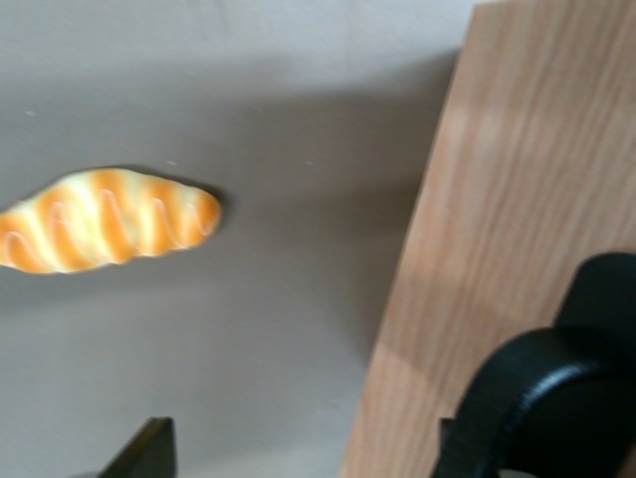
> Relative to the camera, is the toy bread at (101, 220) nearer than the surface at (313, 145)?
Yes.
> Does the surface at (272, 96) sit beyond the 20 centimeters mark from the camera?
Yes.
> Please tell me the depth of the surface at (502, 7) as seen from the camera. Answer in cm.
15.7 centimeters.
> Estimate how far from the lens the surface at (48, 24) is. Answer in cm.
26.6 centimeters.
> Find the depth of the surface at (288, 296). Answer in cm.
37.8 centimeters.
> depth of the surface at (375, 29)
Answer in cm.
32.0 centimeters.
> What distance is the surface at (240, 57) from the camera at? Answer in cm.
30.0 centimeters.
